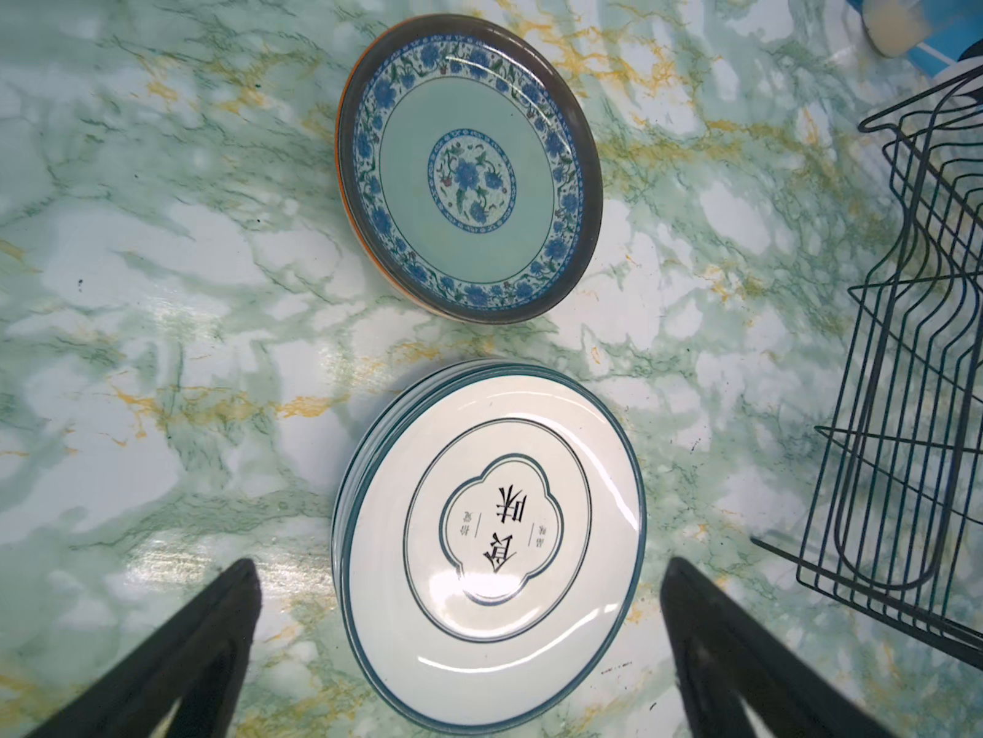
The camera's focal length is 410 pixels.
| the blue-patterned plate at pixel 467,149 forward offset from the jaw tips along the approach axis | 0.19 m |
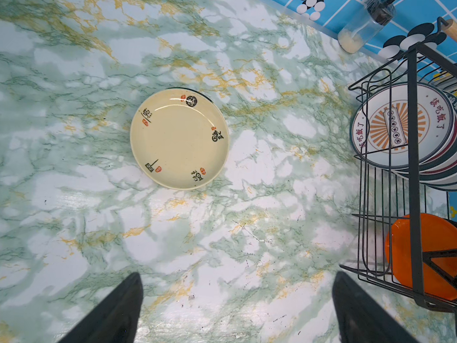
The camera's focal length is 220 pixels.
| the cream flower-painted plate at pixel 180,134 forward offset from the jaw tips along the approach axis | 0.27 m |
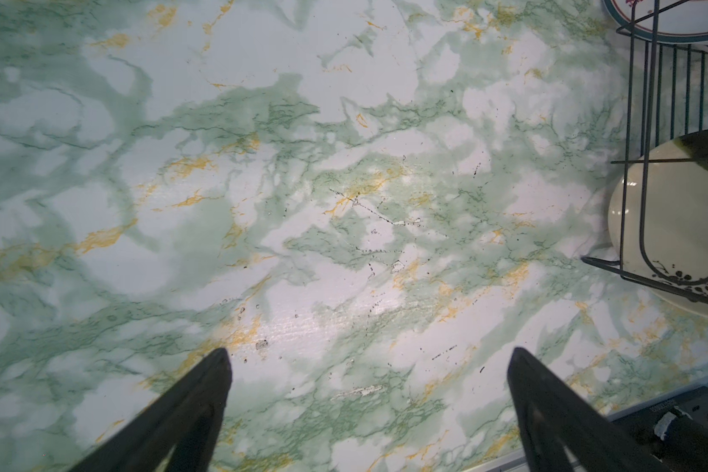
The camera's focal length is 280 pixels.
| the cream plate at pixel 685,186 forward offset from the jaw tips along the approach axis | 0.21 m |
